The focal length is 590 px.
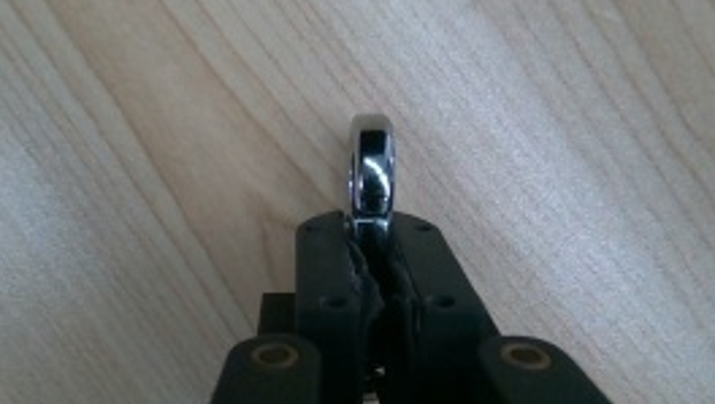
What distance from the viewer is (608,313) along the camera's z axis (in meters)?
0.116

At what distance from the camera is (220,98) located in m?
0.110

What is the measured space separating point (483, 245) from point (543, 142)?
0.074 feet

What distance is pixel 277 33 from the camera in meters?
0.111

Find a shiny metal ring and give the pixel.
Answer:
(369, 169)

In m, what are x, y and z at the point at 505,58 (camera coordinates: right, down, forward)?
(0.028, -0.027, 0.115)

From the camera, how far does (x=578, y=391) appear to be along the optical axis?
6.6cm

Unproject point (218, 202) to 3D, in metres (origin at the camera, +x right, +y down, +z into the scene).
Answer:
(-0.027, 0.000, 0.110)

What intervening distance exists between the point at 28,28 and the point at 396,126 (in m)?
0.072

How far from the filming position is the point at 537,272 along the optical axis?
11.5cm

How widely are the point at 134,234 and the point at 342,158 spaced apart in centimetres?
4.2

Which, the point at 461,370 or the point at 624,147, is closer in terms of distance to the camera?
the point at 461,370

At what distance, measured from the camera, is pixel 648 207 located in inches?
4.60

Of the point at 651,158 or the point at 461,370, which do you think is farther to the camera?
the point at 651,158

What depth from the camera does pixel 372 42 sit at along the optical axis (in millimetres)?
113

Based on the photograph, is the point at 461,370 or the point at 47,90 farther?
the point at 47,90

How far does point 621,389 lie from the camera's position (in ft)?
0.383

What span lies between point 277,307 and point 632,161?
0.075 m
